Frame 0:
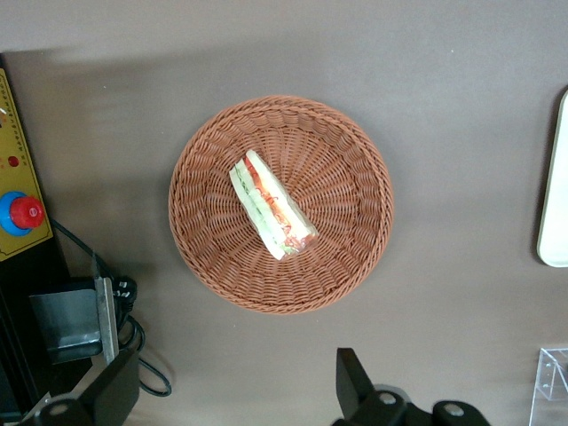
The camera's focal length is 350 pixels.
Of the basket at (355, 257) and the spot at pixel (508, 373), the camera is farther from the spot at pixel (508, 373).
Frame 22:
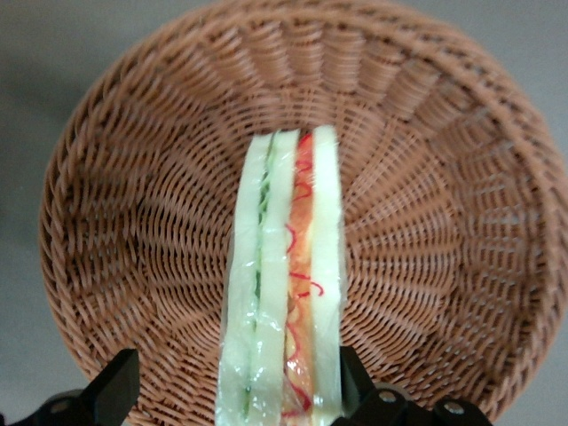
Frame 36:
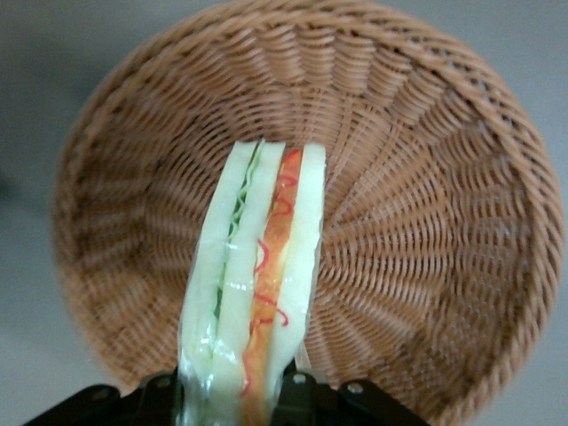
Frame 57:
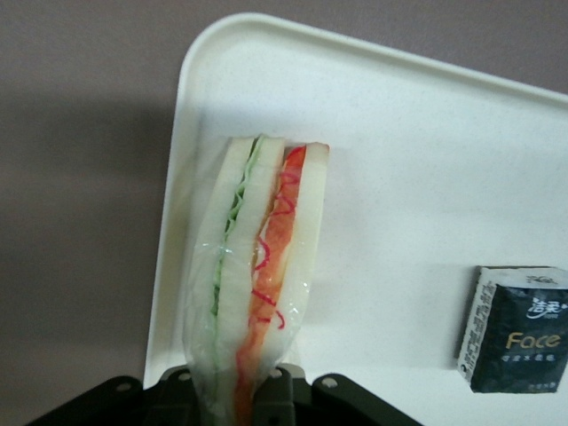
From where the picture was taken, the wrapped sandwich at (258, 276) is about 4.7 inches away.
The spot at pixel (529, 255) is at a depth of 8.3 inches.
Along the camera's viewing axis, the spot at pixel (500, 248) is 8.2 inches out.
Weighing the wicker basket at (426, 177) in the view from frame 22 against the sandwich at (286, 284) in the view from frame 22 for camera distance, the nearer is the sandwich.
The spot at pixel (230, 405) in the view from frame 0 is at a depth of 22.9 inches.
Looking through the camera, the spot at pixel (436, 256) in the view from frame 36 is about 8.9 inches away.
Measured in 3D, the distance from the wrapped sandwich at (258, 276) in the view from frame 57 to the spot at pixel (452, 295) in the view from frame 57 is 5.9 inches.
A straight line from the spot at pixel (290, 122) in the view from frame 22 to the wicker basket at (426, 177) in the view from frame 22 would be 3.5 inches long.
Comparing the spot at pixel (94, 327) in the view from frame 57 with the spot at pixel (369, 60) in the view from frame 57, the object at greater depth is the spot at pixel (94, 327) in the view from frame 57.
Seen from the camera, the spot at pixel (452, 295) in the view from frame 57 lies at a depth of 8.5 inches.
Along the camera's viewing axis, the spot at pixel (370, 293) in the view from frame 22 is 9.1 inches out.
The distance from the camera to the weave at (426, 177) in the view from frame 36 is 8.4 inches.
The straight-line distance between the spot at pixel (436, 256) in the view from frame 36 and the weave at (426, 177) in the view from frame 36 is 2.1 inches.
